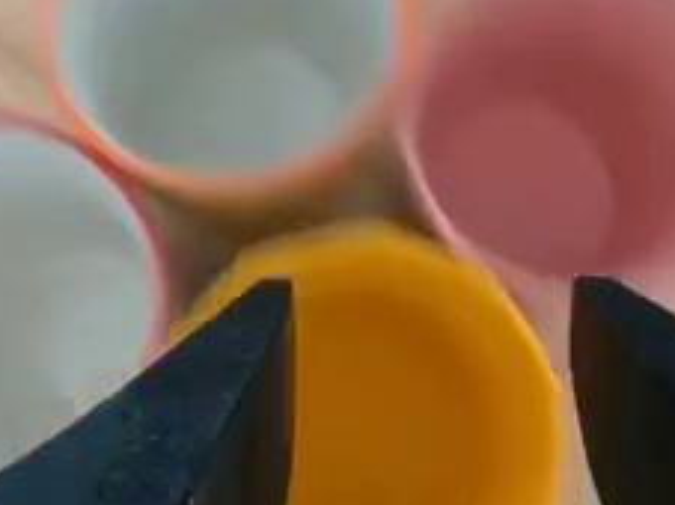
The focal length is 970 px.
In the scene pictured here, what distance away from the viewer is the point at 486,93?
1.009 ft

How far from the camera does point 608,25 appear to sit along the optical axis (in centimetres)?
24.9

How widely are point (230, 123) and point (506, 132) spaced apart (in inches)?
3.60

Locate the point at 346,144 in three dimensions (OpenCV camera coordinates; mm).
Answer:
(2, -24, 213)

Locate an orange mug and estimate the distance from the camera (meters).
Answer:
(382,426), 0.238 meters

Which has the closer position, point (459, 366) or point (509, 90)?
point (459, 366)

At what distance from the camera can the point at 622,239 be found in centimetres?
29.8

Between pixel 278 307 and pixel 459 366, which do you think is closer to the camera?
pixel 278 307

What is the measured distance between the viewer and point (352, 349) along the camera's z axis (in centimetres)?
23.5

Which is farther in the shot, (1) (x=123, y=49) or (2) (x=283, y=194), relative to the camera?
(1) (x=123, y=49)

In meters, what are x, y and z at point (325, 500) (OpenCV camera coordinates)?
(-0.003, 0.057, 0.231)

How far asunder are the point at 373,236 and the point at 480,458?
58mm

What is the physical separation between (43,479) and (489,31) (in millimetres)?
217

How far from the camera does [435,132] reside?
311 millimetres

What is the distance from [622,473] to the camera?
9.3 centimetres

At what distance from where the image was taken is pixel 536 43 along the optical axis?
0.272m

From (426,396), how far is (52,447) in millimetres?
174

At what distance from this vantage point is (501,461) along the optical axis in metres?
0.224

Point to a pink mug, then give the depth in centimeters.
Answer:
(578, 150), 31.4 centimeters
